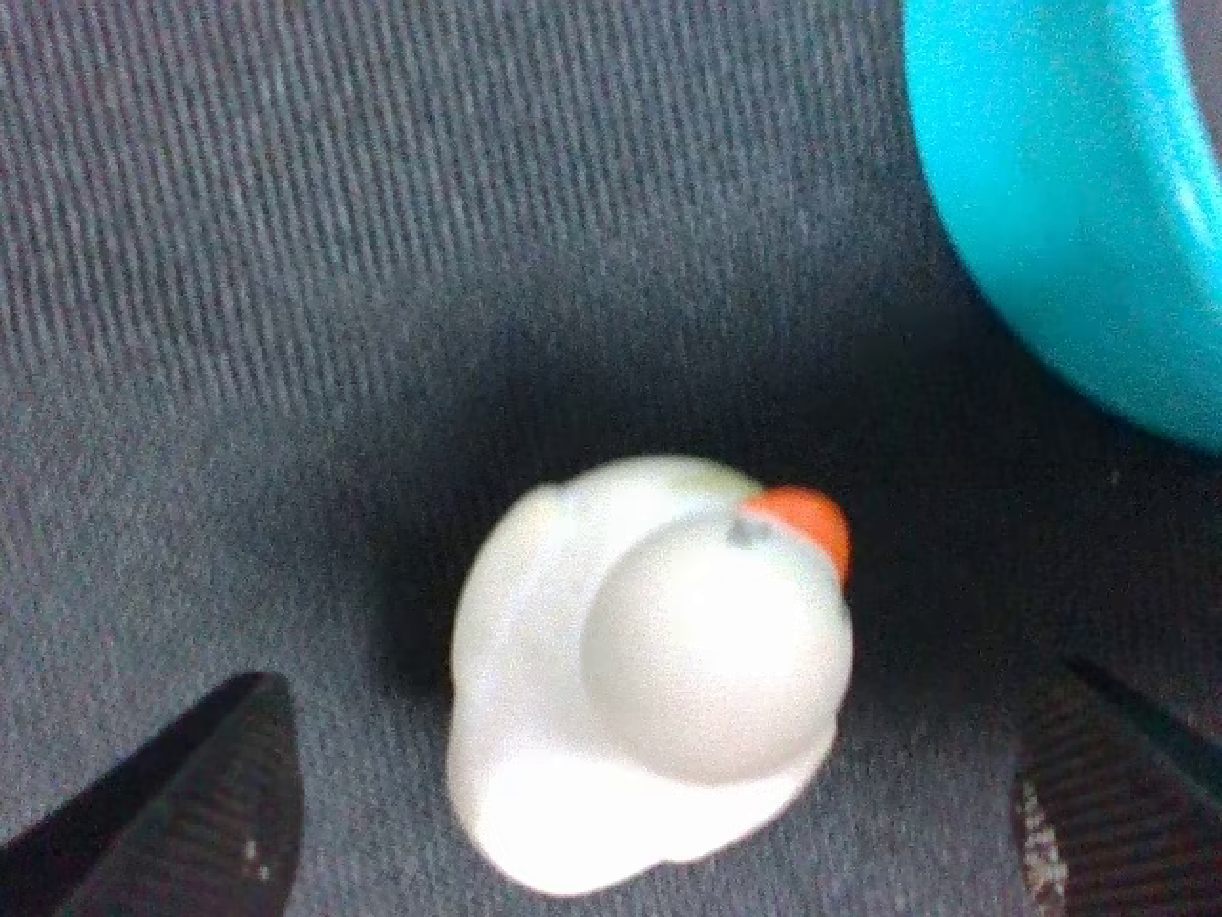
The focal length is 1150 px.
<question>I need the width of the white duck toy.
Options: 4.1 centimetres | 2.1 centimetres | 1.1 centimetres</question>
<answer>4.1 centimetres</answer>
